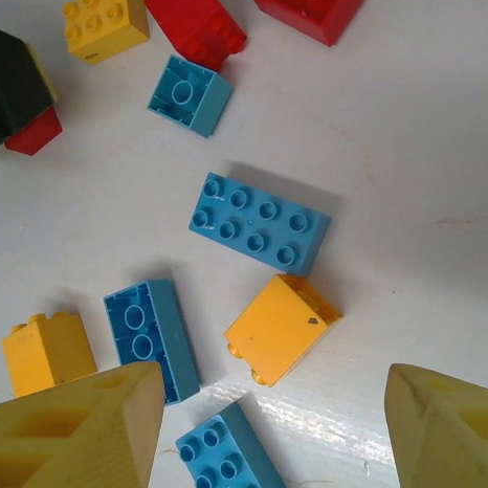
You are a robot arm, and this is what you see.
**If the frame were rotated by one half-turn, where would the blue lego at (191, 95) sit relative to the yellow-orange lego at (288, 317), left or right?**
Right

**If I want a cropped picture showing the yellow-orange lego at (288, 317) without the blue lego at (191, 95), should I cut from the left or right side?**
Left

